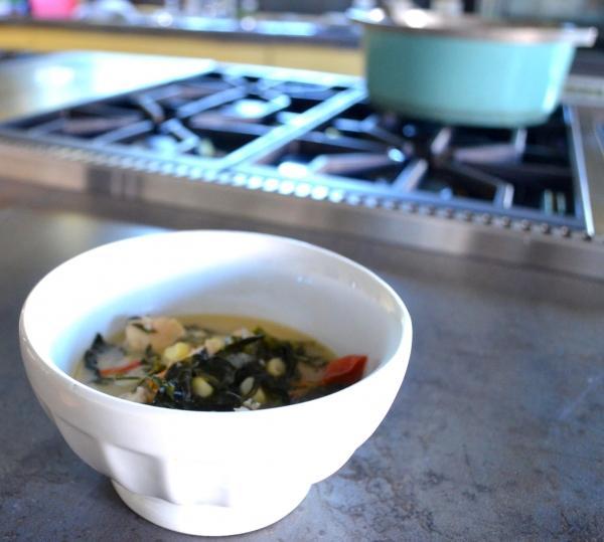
Q: Is the chicken piece at (153, 333) further back in the scene than the bowl rim at (258, 413)? (Y/N)
A: Y
Q: Check which of the red pepper piece at (345, 370) and the point at (581, 315) is farther from the camera. Tell me briefly.
A: Probably the point at (581, 315).
Q: is the camera less than 42 cm away from the point at (508, 277)
(Y/N)
A: N
Q: How far off is the point at (365, 202) from whoever took this picture? Answer in a sentence.
A: The point at (365, 202) sits about 64.4 cm away.
Q: How far away from the viewer does the point at (478, 226) sit? Tell me briefly.
A: Close to 61.6 cm.
Q: Distance of the red pepper piece at (345, 370) relative to the chicken piece at (153, 333)? Tell me briefly.
A: roughly 8.3 cm
Q: Distance between the point at (365, 202) and the bowl rim at (258, 413) please
Tell me briefly.
A: About 31.3 cm apart.
